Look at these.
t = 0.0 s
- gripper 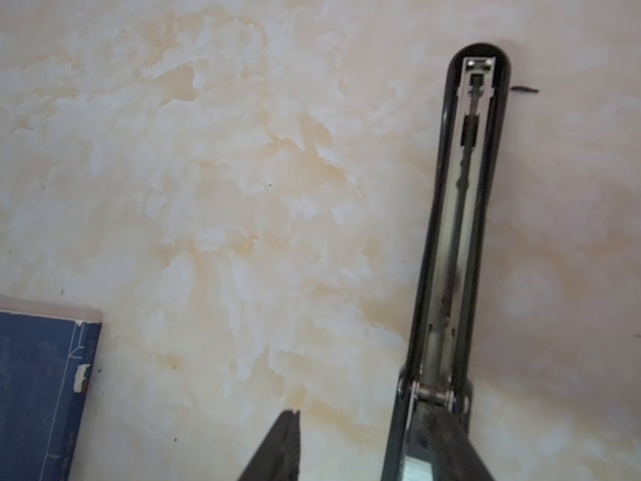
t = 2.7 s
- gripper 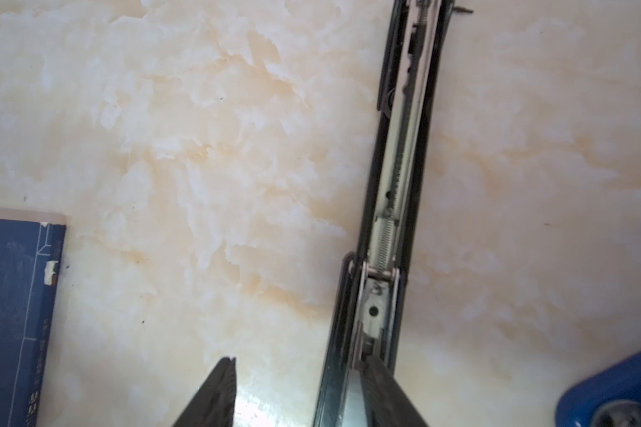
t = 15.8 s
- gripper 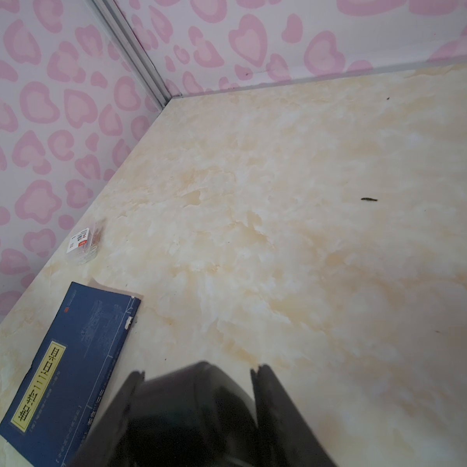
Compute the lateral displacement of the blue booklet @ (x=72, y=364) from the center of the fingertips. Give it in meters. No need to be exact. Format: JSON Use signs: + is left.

{"left_m": 0.15}

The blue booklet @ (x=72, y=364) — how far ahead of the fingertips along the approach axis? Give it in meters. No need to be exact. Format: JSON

{"result_m": 0.16}

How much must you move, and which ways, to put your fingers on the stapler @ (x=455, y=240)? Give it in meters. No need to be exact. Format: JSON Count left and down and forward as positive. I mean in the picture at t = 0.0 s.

{"left_m": -0.04, "down_m": -0.02, "forward_m": 0.06}

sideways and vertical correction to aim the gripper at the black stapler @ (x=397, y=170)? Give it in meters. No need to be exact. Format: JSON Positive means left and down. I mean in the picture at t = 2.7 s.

{"left_m": -0.05, "down_m": -0.05}

